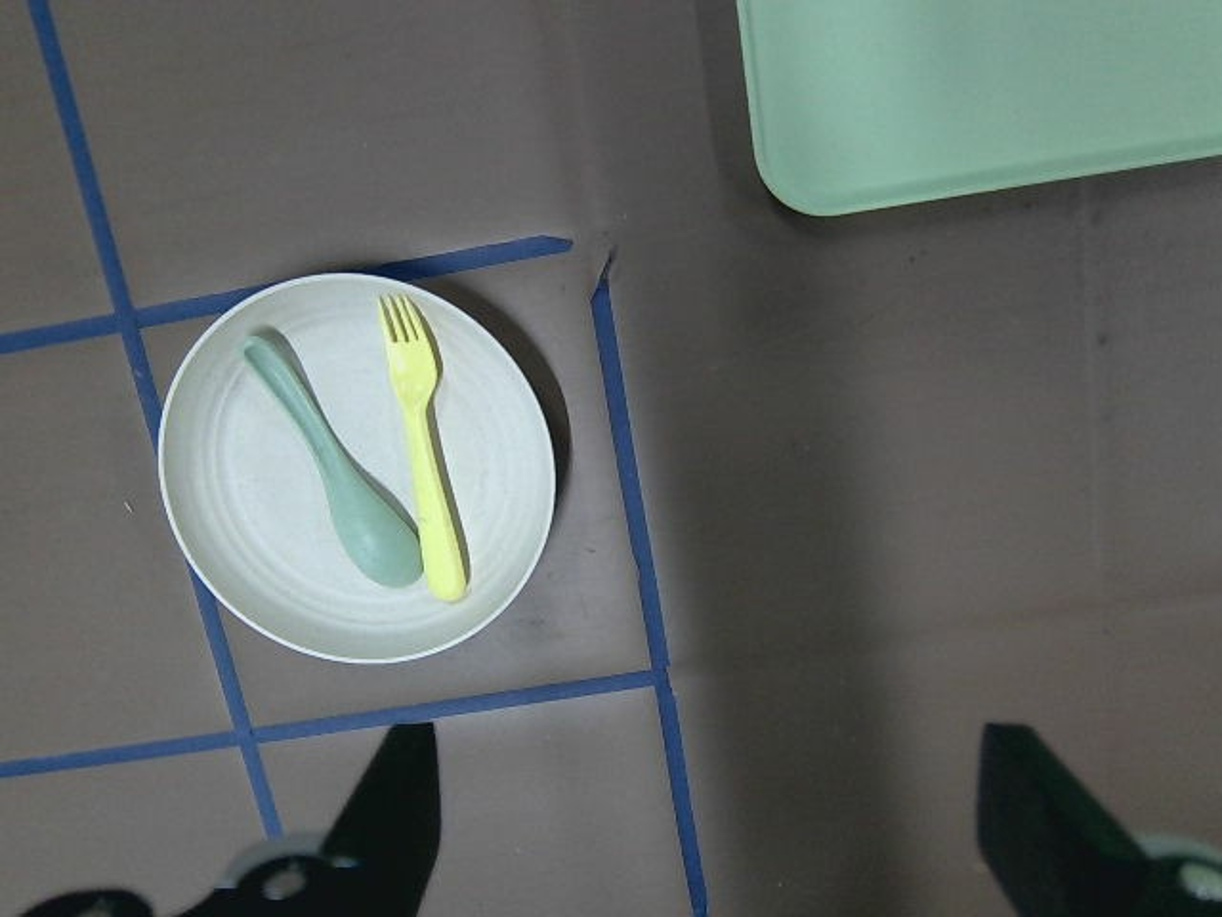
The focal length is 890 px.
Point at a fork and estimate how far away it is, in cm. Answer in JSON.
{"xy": [409, 348], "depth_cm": 44.6}
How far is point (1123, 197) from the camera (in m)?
0.44
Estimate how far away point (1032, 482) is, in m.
0.47
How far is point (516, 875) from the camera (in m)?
0.53
